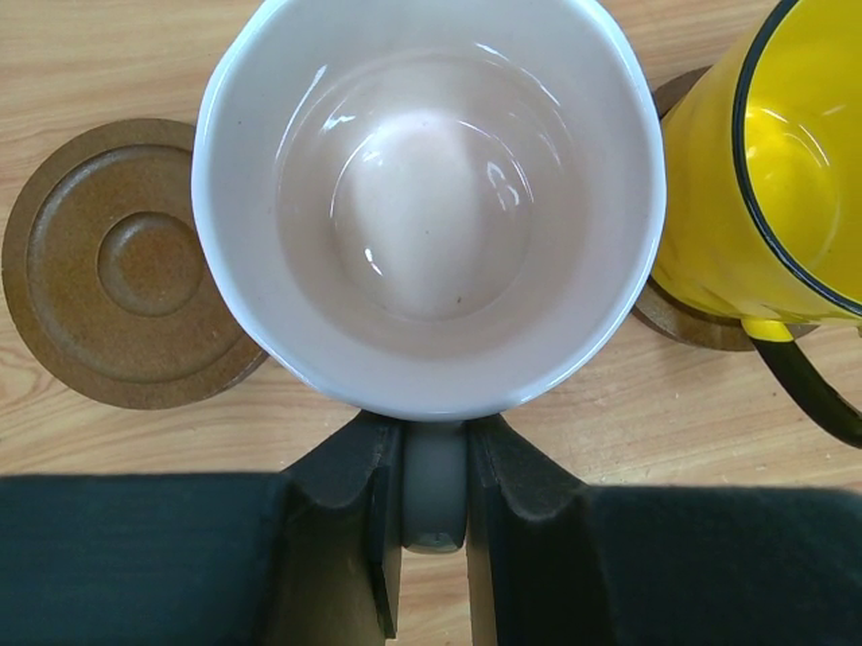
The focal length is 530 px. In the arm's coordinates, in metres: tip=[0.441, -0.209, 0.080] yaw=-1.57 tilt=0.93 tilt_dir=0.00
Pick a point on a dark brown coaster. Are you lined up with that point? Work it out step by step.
Dark brown coaster: pixel (117, 308)
Where the gripper would land if it went straight down: (436, 393)
Offset right in the picture ≈ -0.122 m
Offset up in the picture ≈ 0.026 m
Picture right, in the arm's axes = (cos(yaw), sin(yaw)) = (cos(-1.57), sin(-1.57)) = (0.001, -1.000)
Picture up, in the arm's axes = (-sin(yaw), cos(yaw)) = (1.000, 0.001)
Move = offset right × picture right + offset up × picture up = -0.122 × (0.001, -1.000) + 0.026 × (1.000, 0.001) = (0.026, 0.122) m
Target = tip + move = (0.441, -0.209) + (0.026, 0.122) = (0.467, -0.087) m
Length of the move = √(0.026² + 0.122²) = 0.125 m
Lined up (within 0.02 m)? 0.125 ≥ 0.02, so no
